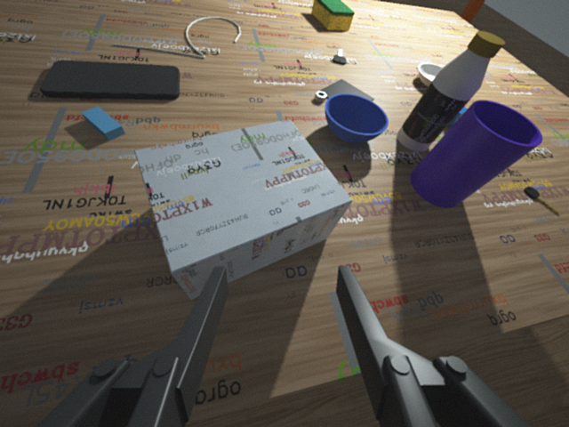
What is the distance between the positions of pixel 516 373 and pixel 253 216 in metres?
1.342

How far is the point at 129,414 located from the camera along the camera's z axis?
6.4 cm

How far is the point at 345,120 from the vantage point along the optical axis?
0.354 metres

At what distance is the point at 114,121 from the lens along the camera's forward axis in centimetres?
27.1

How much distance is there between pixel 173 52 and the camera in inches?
15.11

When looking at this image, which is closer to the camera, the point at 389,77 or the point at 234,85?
the point at 234,85

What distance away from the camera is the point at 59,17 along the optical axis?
0.390 meters

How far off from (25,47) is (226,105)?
0.968 ft

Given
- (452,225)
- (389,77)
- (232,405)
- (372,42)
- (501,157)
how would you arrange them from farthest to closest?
1. (372,42)
2. (389,77)
3. (452,225)
4. (501,157)
5. (232,405)

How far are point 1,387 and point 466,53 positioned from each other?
1.597 feet

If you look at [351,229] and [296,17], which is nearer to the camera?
[351,229]

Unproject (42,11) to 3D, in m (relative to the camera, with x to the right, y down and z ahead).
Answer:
(-0.401, -0.335, 0.393)

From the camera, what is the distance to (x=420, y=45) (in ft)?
1.883

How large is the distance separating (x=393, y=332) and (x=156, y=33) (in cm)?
56.2

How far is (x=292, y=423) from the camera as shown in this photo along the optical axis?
736 millimetres

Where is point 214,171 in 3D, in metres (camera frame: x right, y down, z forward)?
(-0.054, -0.032, 0.182)

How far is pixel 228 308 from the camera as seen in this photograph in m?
0.195
